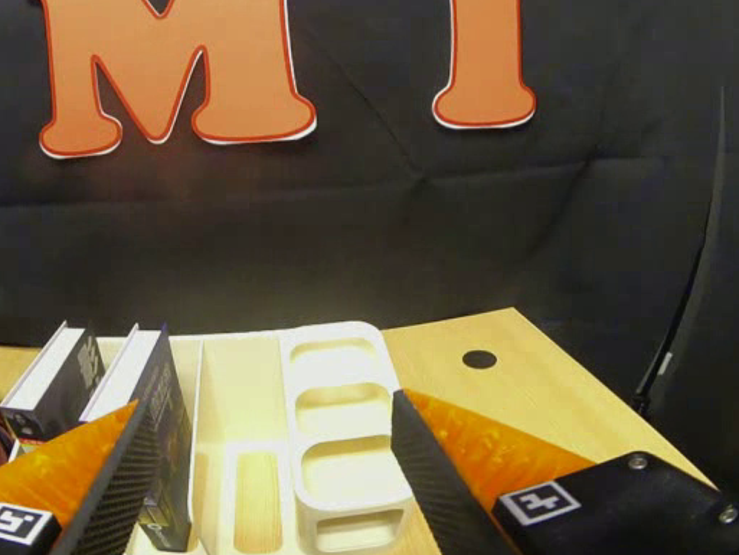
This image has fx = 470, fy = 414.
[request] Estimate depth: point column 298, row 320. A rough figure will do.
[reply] 73cm
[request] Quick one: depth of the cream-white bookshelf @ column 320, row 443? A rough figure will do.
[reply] 36cm
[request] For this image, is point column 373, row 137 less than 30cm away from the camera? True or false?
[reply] False
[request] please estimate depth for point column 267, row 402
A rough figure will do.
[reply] 51cm
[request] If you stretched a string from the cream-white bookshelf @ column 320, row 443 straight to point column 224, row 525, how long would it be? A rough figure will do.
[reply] 18cm
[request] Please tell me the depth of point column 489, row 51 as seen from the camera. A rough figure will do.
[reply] 52cm
